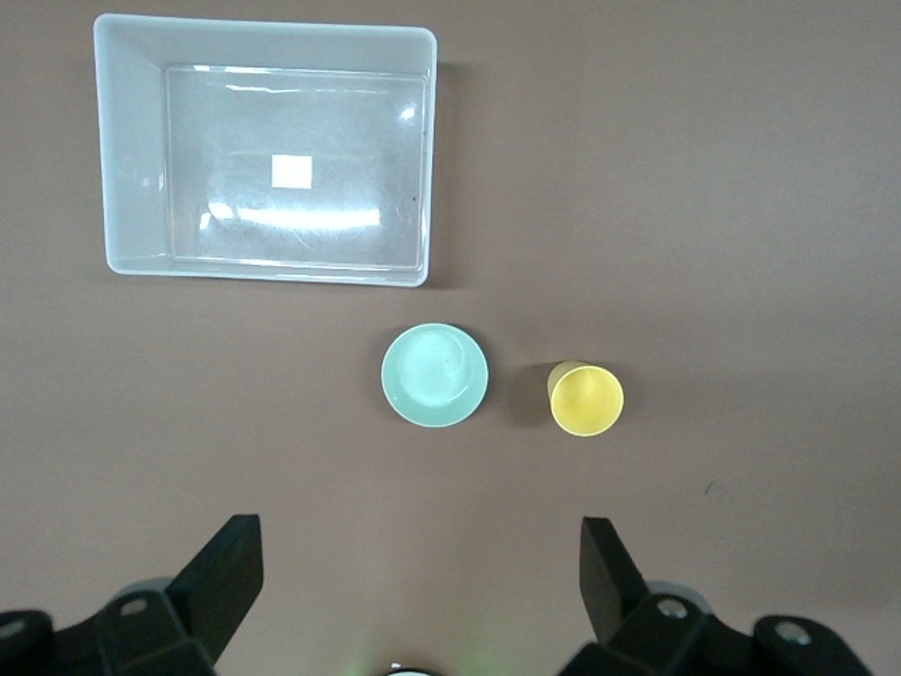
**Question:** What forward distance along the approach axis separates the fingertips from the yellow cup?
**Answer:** 418 mm

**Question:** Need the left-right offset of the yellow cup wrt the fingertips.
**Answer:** 147 mm right

